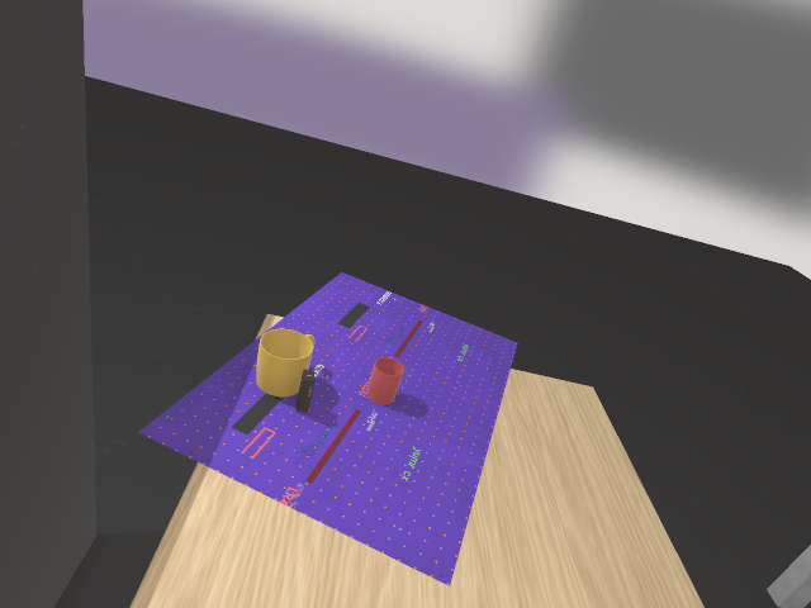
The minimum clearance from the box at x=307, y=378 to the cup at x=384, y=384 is 9 cm.
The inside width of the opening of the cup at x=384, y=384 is 4 cm.
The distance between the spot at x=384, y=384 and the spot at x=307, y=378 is 12 cm.
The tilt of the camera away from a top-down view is 62°.
